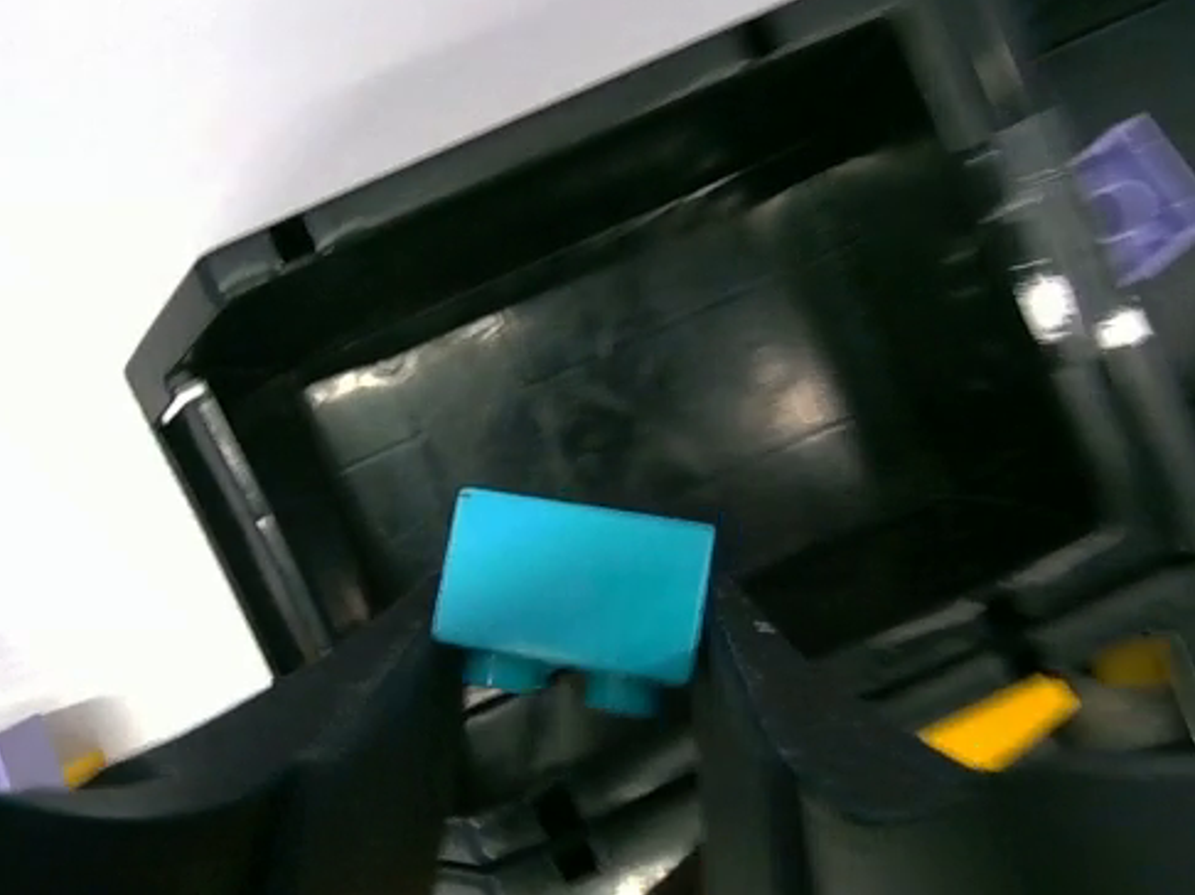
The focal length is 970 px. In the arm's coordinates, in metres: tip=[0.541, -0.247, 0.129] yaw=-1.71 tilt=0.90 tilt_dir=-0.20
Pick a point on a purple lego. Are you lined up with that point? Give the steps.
Purple lego: at (1151, 207)
Where the gripper would land, going straight down: (575, 595)
Gap right in the picture ~ 0.137 m
Gap up in the picture ~ 0.084 m
Picture right, in the arm's axes = (cos(yaw), sin(yaw)) = (cos(-1.71), sin(-1.71)) = (-0.139, -0.990)
Picture up, in the arm's axes = (-sin(yaw), cos(yaw)) = (0.990, -0.139)
Move = gap right * picture right + gap up * picture up = 0.137 * (-0.139, -0.990) + 0.084 * (0.990, -0.139) = (0.064, -0.147) m
New position = tip + move = (0.541, -0.247) + (0.064, -0.147) = (0.605, -0.394) m
Distance to move = sqrt(0.064**2 + (-0.147)**2) = 0.160 m
Lined up (within 0.02 m)? 0.160 >= 0.02, so no
